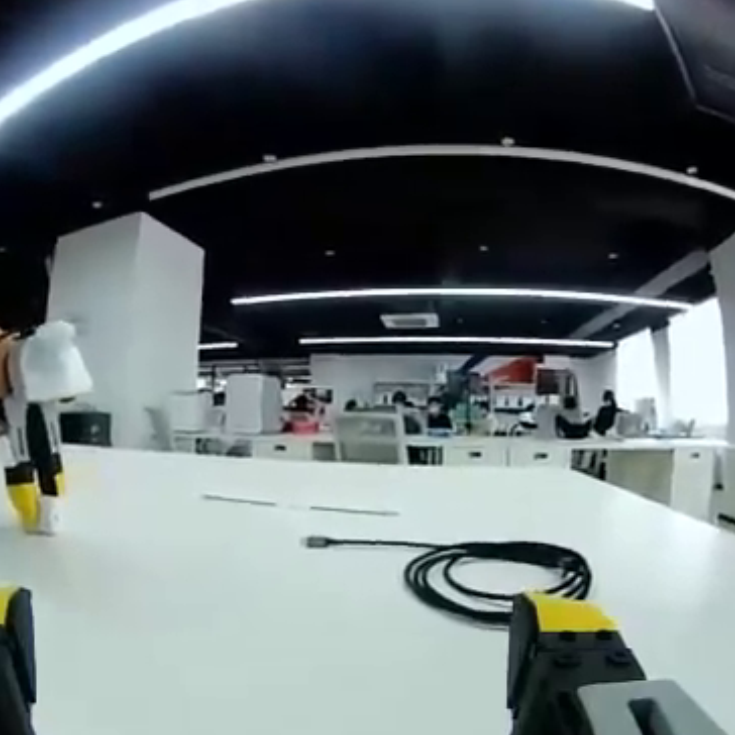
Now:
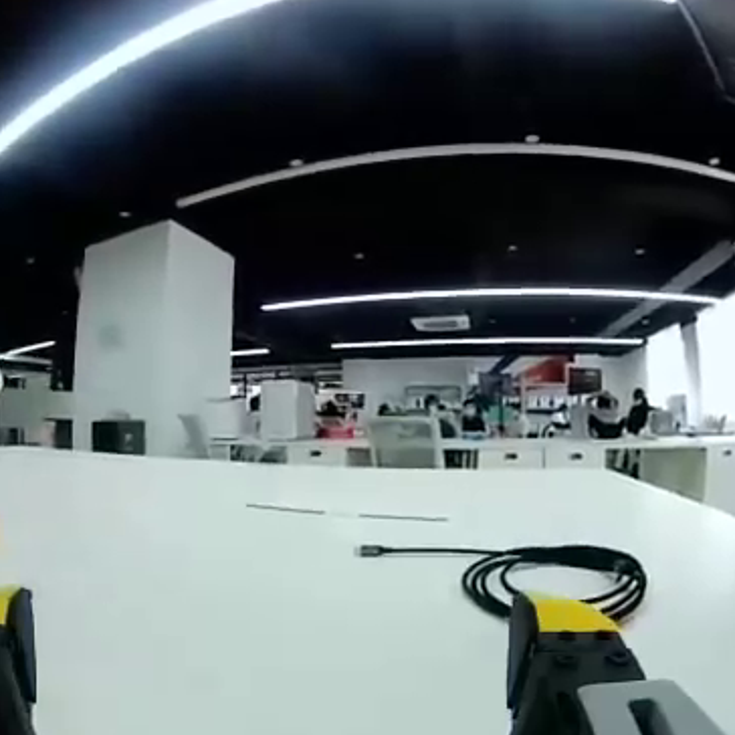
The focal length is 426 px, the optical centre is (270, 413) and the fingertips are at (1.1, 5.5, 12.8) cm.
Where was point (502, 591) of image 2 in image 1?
[445, 585]
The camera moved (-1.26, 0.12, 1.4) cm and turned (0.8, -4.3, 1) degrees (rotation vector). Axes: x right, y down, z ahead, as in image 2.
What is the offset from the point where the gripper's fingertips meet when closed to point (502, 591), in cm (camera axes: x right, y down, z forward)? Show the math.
Same point in image 1: (445, 585)
Lens distortion: too large to triangulate
Depth by eye: about 27.1 cm
Right of the camera: about 17.8 cm
Down from the camera: about 13.6 cm
From the fingertips = (right, down, depth) - fingertips = (17.8, 13.6, 27.1) - (1.1, 5.5, 12.8) = (16.7, 8.1, 14.3) cm
Is that point where the fingertips would close? no
